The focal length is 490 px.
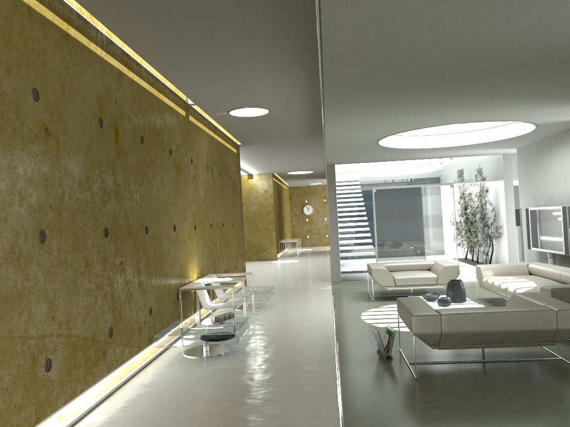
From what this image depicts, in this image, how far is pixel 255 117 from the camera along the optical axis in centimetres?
857

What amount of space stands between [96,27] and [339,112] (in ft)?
8.97

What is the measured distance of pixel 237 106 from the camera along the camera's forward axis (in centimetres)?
773

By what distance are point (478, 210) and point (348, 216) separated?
13.1 ft

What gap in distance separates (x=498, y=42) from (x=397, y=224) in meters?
7.67

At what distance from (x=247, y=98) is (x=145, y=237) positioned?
9.47ft

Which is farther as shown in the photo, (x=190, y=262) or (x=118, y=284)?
(x=190, y=262)

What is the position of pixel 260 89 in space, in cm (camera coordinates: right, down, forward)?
(-33, -171, 680)

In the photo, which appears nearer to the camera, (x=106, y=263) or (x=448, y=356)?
(x=106, y=263)

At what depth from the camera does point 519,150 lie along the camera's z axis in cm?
1000

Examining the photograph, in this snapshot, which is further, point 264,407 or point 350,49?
point 264,407

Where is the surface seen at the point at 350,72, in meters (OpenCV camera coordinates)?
(0.56, -1.20, 4.20)

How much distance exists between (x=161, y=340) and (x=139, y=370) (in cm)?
48

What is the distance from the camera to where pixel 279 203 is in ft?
68.5

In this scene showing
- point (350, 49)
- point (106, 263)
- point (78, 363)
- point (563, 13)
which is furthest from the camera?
point (106, 263)

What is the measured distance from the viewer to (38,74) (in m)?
3.52

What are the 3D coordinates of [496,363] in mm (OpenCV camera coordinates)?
(2023, 1433, 4716)

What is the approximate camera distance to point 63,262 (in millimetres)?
3716

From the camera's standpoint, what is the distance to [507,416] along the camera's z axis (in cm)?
350

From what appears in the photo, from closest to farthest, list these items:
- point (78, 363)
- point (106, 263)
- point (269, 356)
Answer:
point (78, 363) < point (106, 263) < point (269, 356)

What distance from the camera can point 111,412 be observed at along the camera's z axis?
3973 mm

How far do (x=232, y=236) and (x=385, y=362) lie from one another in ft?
19.3

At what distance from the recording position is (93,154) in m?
4.30
